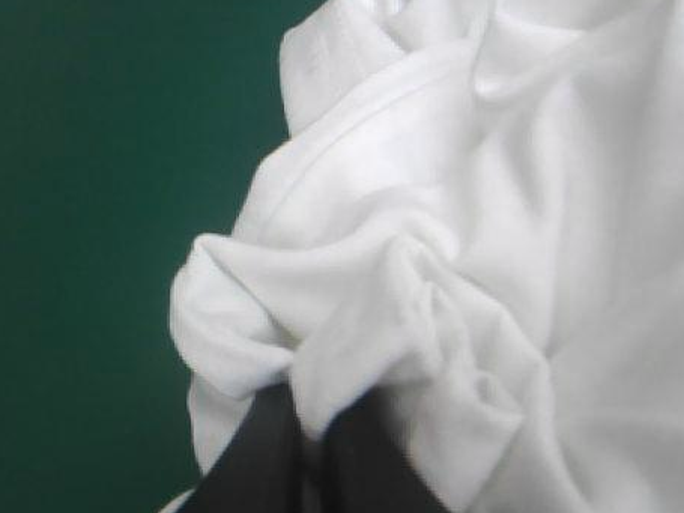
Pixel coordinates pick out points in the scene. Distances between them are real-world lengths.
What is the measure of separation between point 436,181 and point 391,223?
0.63 inches

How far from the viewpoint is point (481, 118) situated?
0.135 m

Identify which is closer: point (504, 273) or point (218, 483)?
point (218, 483)

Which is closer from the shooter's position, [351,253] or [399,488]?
[399,488]

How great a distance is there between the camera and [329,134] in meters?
0.138

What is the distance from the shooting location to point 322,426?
10.5 centimetres

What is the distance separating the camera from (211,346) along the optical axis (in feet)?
0.404

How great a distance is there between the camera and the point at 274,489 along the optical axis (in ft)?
0.283

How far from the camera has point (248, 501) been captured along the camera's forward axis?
83 millimetres

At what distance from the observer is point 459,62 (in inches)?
5.55

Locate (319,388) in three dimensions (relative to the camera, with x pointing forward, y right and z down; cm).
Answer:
(10.9, -0.3, 1.9)

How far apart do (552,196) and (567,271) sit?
0.012 meters

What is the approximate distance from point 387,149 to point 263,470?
68 millimetres

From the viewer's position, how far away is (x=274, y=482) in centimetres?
8.8

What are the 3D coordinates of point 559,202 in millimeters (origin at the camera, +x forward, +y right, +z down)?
(122, 35, -9)

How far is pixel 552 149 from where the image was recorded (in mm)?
123

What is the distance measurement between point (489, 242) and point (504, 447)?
3.3 centimetres

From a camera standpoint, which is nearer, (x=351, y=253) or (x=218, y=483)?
(x=218, y=483)

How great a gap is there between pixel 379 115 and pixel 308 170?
1.7 centimetres

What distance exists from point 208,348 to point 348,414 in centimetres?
3.0

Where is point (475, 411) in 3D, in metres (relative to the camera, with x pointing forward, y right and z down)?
(0.106, 0.019, 0.022)
